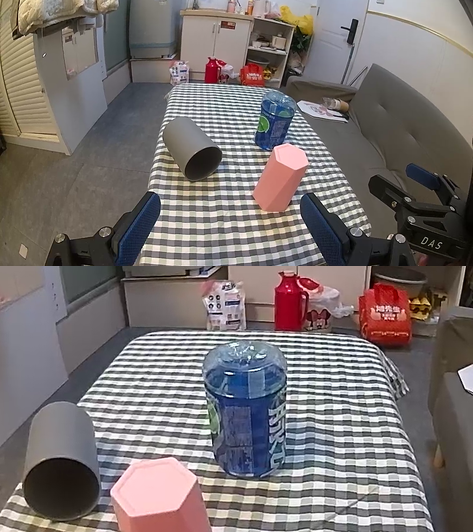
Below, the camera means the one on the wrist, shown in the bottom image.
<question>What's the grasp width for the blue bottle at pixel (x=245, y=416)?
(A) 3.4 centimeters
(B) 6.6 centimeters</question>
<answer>B</answer>
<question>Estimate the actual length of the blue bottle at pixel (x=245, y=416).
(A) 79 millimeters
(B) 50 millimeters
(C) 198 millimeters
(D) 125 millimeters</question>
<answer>D</answer>
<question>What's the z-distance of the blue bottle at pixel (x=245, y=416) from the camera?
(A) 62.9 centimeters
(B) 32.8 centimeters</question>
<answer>B</answer>
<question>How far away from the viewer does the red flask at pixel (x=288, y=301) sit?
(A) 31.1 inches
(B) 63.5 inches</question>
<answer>B</answer>
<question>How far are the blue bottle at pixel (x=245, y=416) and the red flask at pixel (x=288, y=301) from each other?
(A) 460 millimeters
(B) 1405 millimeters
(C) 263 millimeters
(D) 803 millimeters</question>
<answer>B</answer>
